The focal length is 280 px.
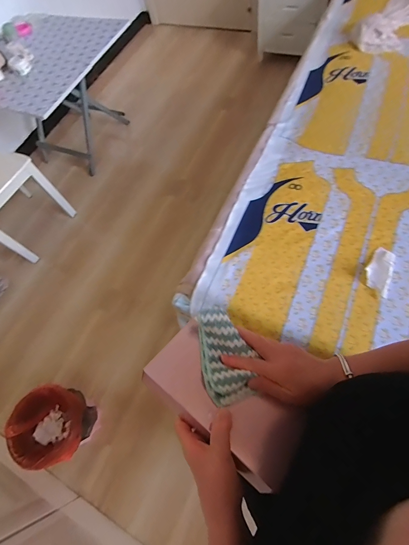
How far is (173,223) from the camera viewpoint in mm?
1680

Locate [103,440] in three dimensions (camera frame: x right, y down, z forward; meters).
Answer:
(-0.455, 0.758, 1.265)

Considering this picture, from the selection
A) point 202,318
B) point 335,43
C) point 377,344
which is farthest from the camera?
point 335,43

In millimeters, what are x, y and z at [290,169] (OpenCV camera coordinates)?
(317, -379, 1029)

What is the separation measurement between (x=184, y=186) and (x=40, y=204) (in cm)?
110.1

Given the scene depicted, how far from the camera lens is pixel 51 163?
219.2 cm

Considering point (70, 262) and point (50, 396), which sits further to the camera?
point (70, 262)

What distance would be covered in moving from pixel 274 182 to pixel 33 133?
192.2cm

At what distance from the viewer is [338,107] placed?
4.149 feet

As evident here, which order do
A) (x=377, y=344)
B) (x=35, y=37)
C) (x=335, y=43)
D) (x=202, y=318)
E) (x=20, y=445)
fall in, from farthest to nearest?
(x=35, y=37) > (x=335, y=43) > (x=20, y=445) > (x=377, y=344) > (x=202, y=318)

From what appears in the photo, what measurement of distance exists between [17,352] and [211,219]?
129.1 centimetres

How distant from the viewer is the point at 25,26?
177.0cm

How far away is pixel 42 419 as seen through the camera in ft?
3.650

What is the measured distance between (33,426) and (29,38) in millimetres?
2151

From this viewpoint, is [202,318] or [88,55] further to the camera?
[88,55]

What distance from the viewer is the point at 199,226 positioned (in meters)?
1.596

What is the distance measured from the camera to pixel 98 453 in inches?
48.98

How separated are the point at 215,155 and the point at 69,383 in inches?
62.59

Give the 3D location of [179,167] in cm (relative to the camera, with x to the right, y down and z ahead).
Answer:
(-16.7, -71.3, 189.5)

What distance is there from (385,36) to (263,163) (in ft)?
3.450

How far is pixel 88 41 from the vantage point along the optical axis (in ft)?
5.393

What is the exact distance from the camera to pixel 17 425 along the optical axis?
105.2 centimetres

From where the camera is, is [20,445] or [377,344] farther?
[20,445]
